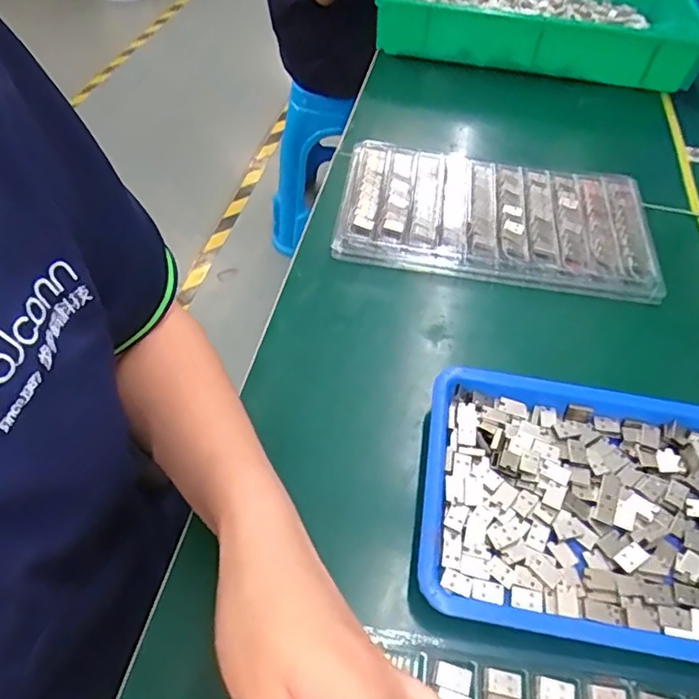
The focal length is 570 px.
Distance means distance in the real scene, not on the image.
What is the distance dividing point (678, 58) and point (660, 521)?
616mm

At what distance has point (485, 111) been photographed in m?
0.770

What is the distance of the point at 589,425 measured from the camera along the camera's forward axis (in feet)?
1.359

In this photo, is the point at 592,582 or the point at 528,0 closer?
the point at 592,582

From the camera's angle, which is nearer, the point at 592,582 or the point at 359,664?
the point at 359,664

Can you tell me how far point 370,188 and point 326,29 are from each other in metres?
0.660

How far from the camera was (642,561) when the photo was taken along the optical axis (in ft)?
1.146

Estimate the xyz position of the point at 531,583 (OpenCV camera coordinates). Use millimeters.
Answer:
(109, 140, 344)

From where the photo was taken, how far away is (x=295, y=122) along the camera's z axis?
1.426 meters

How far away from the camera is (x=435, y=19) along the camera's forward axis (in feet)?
2.578

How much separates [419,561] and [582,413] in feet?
0.569

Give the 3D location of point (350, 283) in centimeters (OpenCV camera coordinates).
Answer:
(0.1, -6.0, 51.8)

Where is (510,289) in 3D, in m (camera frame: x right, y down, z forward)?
(0.145, -0.054, 0.518)

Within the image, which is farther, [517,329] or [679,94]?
[679,94]

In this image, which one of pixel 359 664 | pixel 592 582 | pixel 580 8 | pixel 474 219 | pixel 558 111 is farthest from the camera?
pixel 580 8

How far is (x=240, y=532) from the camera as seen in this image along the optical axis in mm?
252

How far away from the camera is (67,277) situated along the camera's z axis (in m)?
0.254

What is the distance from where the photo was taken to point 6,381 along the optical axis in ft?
0.718

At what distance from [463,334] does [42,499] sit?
0.341 m

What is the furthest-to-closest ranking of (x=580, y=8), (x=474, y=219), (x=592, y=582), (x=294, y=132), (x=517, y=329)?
(x=294, y=132) > (x=580, y=8) > (x=474, y=219) > (x=517, y=329) > (x=592, y=582)

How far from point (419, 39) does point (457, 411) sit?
2.035 feet

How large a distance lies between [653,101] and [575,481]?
617mm

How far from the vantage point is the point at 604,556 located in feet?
1.165
